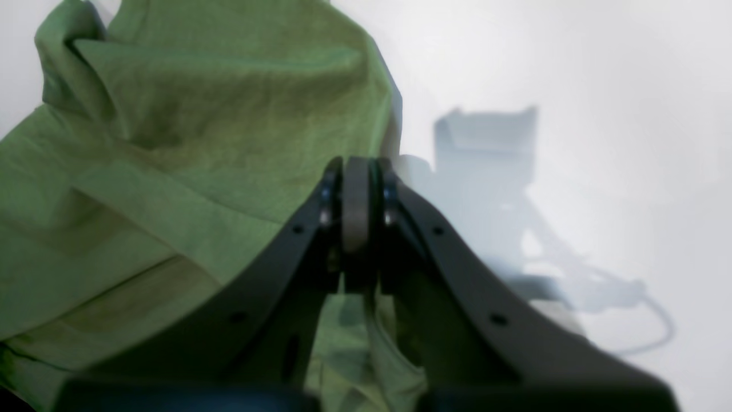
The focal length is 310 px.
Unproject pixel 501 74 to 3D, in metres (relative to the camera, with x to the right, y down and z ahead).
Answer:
(0.055, -0.054, 0.128)

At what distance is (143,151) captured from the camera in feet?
0.556

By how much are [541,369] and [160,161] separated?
19.1cm

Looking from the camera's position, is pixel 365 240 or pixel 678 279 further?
pixel 678 279

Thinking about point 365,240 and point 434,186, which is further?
point 434,186

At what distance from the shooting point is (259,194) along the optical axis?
0.160 meters

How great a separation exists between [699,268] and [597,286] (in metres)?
0.039

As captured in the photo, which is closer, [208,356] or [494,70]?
[208,356]

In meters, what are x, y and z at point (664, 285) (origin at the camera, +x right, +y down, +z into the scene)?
(0.135, 0.036, 0.140)

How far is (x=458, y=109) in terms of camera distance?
0.448ft

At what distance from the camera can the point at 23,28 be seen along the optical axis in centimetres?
18.0

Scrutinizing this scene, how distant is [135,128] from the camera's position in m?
0.160

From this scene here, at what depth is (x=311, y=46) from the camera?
13.7 cm

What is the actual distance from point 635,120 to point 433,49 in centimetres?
8.4

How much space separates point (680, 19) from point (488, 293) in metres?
0.128

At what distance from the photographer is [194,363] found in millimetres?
47

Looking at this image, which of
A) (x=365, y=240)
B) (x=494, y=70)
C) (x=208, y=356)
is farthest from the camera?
(x=494, y=70)

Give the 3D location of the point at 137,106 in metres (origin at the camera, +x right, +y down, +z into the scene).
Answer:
(-0.113, -0.050, 0.154)

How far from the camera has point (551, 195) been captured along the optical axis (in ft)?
0.457

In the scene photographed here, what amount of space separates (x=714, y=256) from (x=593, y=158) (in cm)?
6.7

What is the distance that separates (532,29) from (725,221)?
0.111 metres

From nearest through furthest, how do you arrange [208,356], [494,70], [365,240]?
[208,356]
[365,240]
[494,70]

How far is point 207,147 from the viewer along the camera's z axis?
0.530 ft
